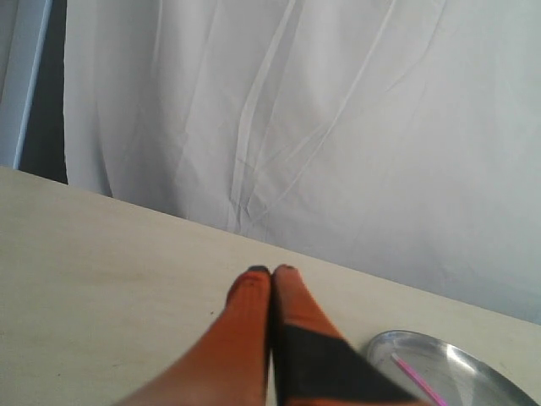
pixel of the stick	(418, 383)
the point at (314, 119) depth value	682 millimeters
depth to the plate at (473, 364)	449 millimeters
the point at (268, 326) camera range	95 millimeters
